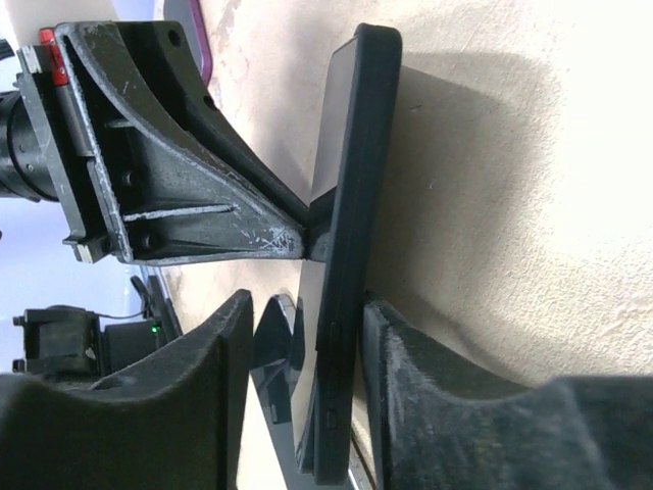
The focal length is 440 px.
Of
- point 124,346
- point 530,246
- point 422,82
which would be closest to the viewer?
point 530,246

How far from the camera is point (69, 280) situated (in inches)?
28.24

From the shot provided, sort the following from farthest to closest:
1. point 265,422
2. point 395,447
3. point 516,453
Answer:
1. point 265,422
2. point 395,447
3. point 516,453

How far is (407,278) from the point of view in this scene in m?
0.167

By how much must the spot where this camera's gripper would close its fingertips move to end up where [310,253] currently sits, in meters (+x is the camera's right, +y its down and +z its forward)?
(0.001, -0.014, 0.019)

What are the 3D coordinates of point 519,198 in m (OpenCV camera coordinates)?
(0.054, -0.013, 0.126)

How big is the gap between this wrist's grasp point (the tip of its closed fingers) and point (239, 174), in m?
0.075

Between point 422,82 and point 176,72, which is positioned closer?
point 422,82

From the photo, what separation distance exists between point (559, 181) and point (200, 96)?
0.154 metres

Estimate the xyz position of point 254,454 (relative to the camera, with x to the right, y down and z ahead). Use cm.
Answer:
(-5.1, 14.7, 30.6)

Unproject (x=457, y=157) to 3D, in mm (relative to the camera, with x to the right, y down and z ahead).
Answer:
(42, -28, 145)

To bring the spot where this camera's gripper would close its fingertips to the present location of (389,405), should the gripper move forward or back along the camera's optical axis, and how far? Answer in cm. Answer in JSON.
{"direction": "back", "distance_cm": 6.3}

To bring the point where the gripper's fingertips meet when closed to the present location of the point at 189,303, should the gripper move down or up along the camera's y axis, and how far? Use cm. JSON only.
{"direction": "down", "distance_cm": 4.2}

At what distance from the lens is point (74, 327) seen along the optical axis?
439 mm

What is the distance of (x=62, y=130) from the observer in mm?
176

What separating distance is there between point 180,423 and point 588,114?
11.2 centimetres

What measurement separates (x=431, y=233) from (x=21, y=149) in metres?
0.184

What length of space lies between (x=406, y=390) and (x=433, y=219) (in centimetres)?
8.9

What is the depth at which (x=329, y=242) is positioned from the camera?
0.127 meters

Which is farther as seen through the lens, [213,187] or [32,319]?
[32,319]

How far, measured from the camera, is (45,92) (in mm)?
168

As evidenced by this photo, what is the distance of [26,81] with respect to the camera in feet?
0.542

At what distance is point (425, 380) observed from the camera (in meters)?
0.074

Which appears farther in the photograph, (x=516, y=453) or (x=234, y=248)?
(x=234, y=248)

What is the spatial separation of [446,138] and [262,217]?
76 millimetres

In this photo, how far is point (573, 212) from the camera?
11.3cm

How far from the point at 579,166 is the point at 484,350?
2.36 inches
